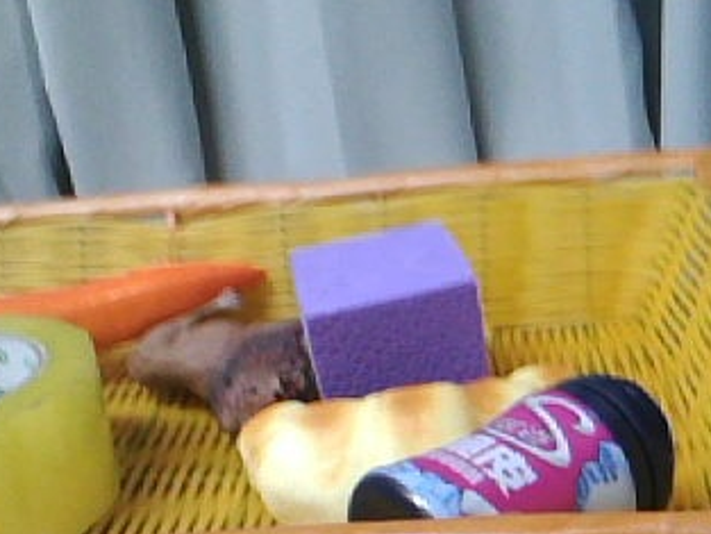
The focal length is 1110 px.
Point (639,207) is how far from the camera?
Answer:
45.8 cm
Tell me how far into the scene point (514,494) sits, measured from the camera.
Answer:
26.7 cm
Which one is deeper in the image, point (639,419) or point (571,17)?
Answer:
Point (571,17)
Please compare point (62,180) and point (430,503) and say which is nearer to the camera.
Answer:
Point (430,503)
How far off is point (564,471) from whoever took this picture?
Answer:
27.6 cm
